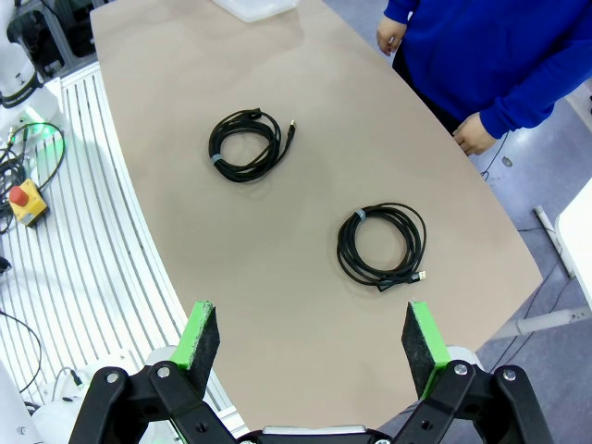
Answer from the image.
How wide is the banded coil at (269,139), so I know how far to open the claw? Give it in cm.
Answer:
It measures about 13.1 cm.
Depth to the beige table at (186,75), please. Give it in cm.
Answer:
Maybe 61.4 cm.
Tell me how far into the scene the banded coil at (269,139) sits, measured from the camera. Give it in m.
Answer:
Maybe 0.562 m.
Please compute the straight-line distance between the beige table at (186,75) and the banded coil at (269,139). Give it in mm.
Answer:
Approximately 249 mm.
